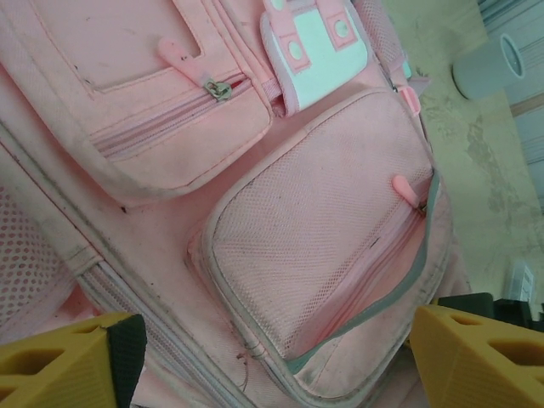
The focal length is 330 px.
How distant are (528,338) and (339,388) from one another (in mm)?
140

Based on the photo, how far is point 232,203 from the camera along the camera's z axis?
0.532ft

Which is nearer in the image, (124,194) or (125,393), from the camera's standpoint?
(125,393)

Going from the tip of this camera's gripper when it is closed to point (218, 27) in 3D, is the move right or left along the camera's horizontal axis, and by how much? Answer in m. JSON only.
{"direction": "left", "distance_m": 0.031}

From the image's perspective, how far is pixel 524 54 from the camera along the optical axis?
0.696 m

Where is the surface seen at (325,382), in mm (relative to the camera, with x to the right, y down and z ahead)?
(31, 98, 182)

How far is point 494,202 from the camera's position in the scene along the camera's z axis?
506 mm

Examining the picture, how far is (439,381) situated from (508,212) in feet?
1.859

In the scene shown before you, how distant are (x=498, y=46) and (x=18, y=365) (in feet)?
2.008

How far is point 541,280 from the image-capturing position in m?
0.540

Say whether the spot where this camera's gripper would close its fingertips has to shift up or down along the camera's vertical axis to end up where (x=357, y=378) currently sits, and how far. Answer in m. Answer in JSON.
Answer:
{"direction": "down", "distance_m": 0.068}

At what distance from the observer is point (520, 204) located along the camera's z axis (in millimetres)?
565

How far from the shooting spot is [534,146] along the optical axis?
685 millimetres

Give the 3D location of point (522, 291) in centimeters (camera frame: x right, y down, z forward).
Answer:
(34.0, 11.8, 44.3)

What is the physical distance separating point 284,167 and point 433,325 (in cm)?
11.9

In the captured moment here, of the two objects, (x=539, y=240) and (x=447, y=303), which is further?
(x=539, y=240)

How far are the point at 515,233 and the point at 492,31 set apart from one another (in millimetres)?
499

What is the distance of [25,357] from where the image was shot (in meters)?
0.071

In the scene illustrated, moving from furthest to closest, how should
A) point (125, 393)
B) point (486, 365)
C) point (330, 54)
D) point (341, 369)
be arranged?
point (330, 54) → point (341, 369) → point (125, 393) → point (486, 365)

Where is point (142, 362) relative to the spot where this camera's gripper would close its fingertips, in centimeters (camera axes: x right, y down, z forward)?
(-3.8, 1.0, 0.1)

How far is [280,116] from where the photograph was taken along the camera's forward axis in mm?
220

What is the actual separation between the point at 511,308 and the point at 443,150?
0.995 ft

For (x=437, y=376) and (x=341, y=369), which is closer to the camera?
(x=437, y=376)

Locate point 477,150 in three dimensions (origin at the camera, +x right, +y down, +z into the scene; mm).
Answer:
(326, -85, 517)

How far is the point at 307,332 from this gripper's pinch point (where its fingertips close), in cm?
8.8

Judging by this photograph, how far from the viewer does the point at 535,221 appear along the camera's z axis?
58.8 cm

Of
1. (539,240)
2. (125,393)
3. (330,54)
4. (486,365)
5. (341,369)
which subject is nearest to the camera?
(486,365)
